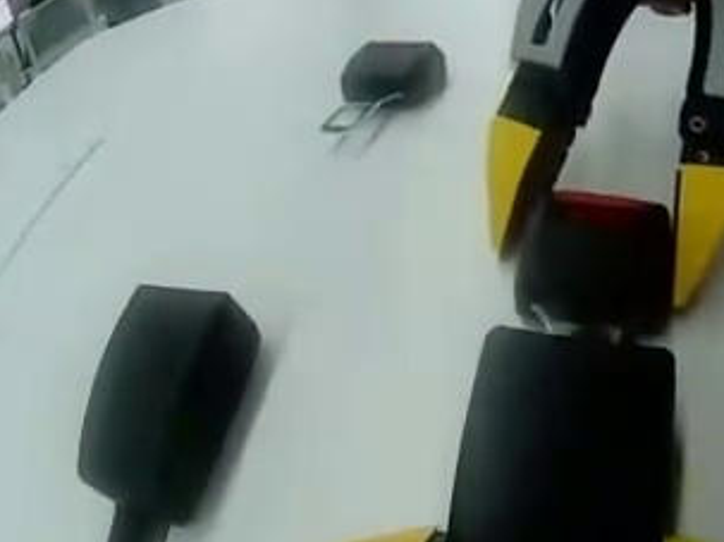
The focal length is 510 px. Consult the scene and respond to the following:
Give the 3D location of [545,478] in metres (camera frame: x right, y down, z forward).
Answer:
(0.037, 0.044, 0.096)

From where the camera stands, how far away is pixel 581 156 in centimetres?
21.4

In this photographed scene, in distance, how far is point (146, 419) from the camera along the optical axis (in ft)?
0.477

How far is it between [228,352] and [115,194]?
200 millimetres

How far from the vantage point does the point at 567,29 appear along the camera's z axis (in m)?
0.153

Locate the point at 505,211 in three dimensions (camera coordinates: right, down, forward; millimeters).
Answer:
(50, -21, 174)

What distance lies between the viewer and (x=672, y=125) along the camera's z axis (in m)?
0.218

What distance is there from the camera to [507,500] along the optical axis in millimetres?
95

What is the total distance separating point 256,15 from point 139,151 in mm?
268

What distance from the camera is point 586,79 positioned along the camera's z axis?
0.541 feet

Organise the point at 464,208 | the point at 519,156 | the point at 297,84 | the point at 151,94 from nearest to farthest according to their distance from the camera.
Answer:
1. the point at 519,156
2. the point at 464,208
3. the point at 297,84
4. the point at 151,94

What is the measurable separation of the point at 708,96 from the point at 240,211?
0.208 m

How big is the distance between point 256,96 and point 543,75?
0.235m

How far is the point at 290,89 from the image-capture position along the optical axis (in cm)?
33.7

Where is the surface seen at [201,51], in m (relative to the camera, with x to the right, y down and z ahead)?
(-0.180, -0.219, 0.473)

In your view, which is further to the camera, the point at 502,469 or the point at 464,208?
the point at 464,208

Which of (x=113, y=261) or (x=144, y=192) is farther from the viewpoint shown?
(x=144, y=192)

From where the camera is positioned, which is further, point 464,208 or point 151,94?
point 151,94

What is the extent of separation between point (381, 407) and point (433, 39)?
290mm

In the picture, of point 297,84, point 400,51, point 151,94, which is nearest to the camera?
point 400,51

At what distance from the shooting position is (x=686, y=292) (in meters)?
0.134

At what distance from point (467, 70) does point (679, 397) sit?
0.241 m

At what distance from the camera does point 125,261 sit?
0.820 feet
